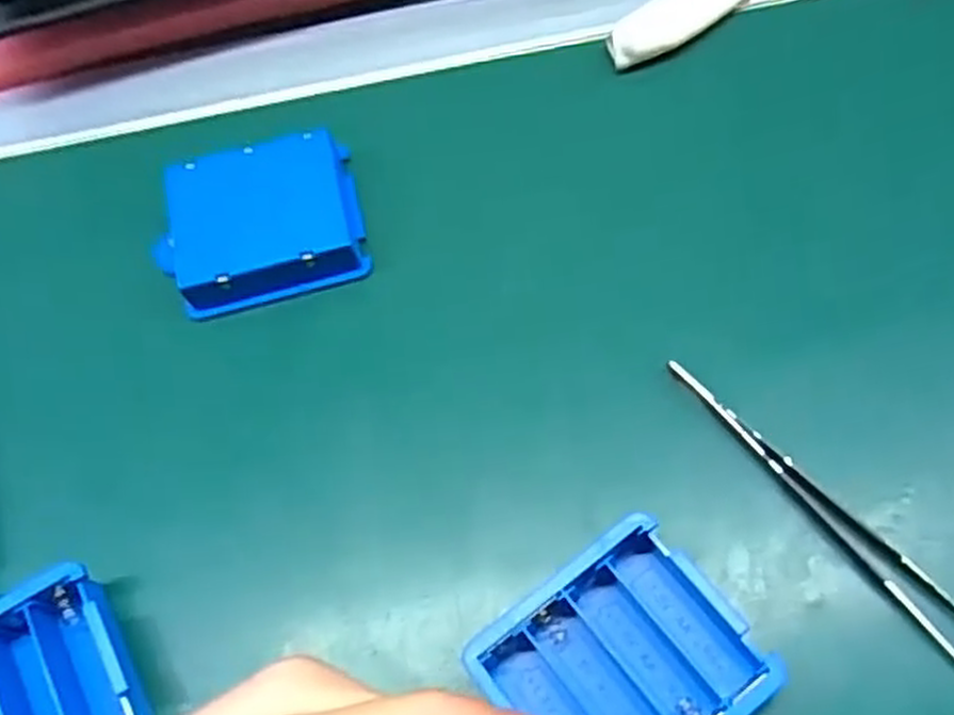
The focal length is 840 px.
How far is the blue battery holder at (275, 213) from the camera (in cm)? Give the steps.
Edge pixels: (154, 253), (359, 200)
True size ≈ 7.9 cm
Apparent size = √((359 − 154)² + (253 − 200)²) = 212 px
Depth = focal length × true size ÷ apparent size = 840 × 7.9 ÷ 212 = 31.3 cm
